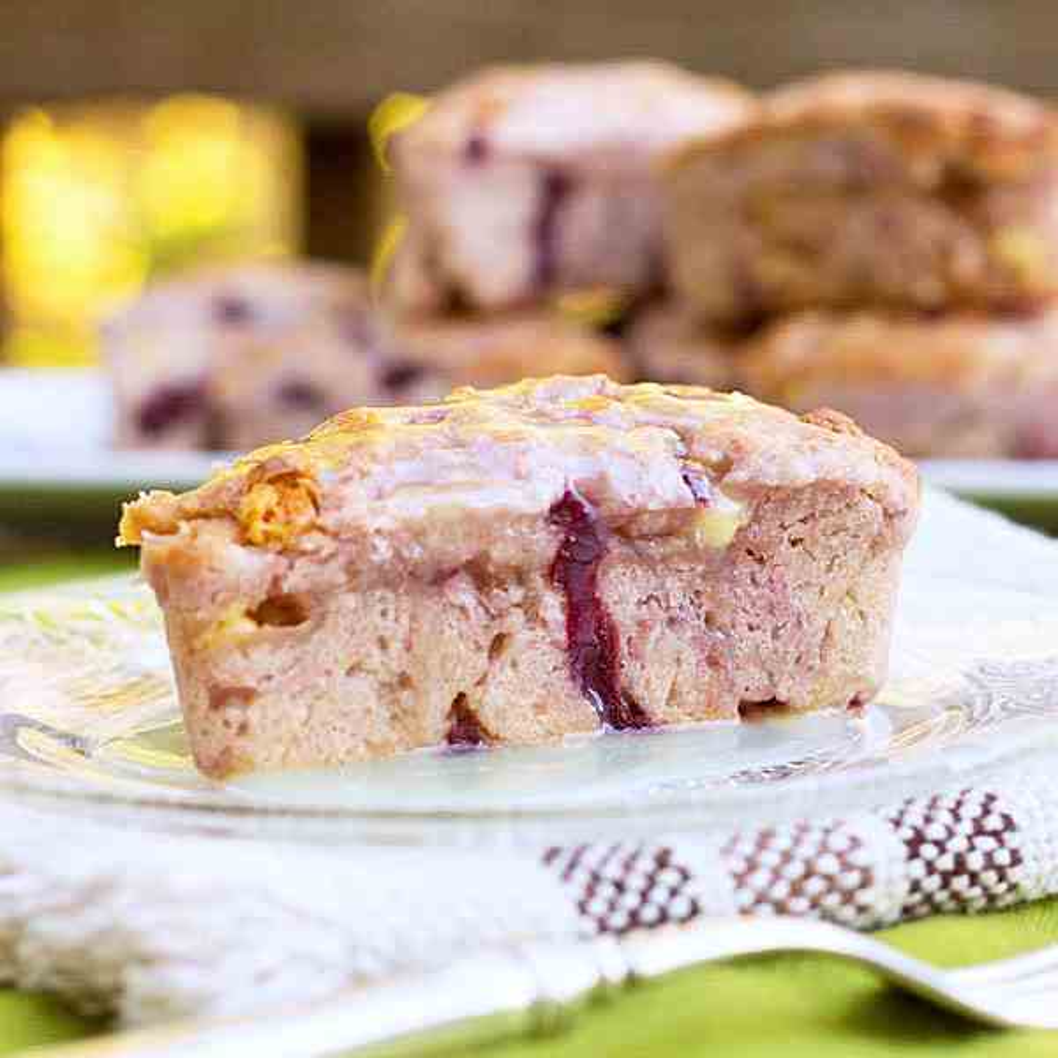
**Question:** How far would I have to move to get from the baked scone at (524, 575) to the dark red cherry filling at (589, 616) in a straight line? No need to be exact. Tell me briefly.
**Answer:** Roughly 1 centimeter in a straight line.

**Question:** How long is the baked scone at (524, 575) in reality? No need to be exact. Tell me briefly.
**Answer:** It's 9 centimeters long.

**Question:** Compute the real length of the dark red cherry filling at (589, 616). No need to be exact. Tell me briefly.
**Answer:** It measures roughly 3 centimeters.

